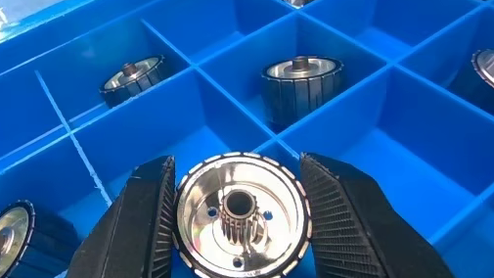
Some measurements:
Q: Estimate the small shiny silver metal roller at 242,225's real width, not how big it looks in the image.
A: 3.5 cm
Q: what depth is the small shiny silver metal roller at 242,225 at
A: 9.2 cm
